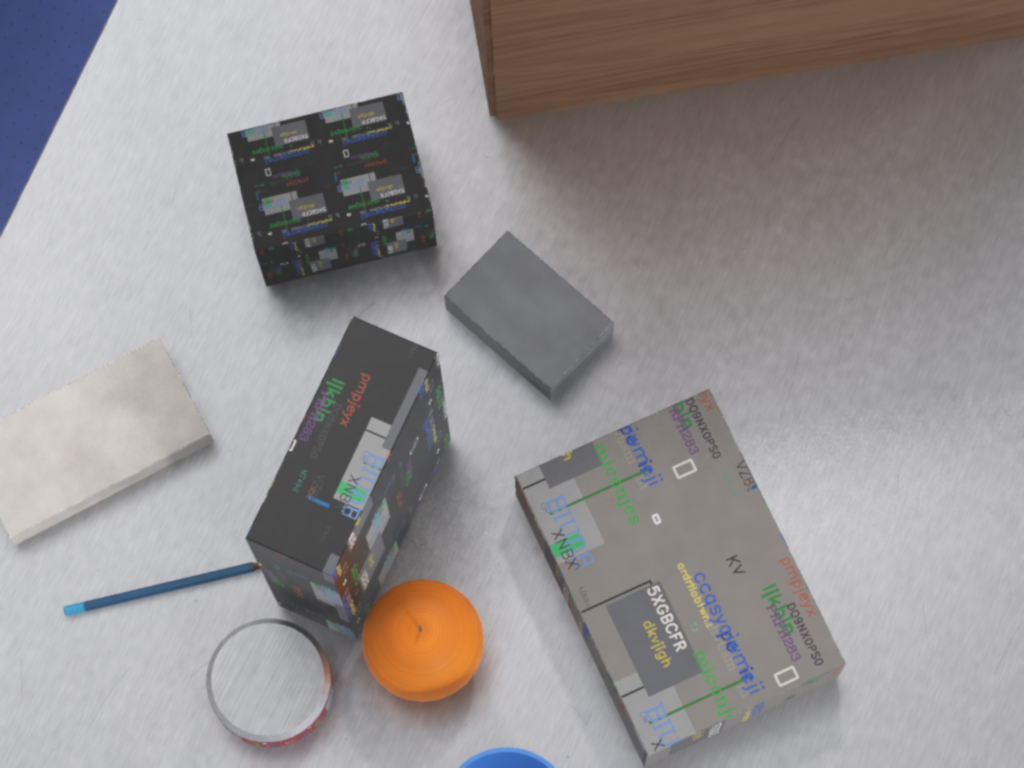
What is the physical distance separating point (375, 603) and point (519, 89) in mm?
384

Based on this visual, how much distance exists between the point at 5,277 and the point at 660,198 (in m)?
0.477

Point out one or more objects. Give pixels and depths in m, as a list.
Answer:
- can [269, 683]: 1.895 m

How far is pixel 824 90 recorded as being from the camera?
6.698 feet

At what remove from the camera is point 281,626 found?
190.5 cm

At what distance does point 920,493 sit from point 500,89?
41.2 centimetres

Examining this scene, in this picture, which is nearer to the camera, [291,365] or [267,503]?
[267,503]

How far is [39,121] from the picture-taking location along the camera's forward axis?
269.6cm

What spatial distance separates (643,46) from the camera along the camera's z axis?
1948 millimetres

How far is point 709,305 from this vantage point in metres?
1.999

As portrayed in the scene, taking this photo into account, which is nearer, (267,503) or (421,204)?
(267,503)

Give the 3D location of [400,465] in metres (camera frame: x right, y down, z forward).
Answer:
(-0.072, 0.053, 1.804)

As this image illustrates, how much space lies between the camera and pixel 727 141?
2032 millimetres

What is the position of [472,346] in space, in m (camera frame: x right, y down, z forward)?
(-0.028, -0.027, 1.993)

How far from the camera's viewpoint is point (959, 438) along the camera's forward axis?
1970mm

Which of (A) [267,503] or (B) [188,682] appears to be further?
(B) [188,682]

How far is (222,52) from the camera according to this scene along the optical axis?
205.6 centimetres

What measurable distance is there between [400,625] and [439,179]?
0.351 m
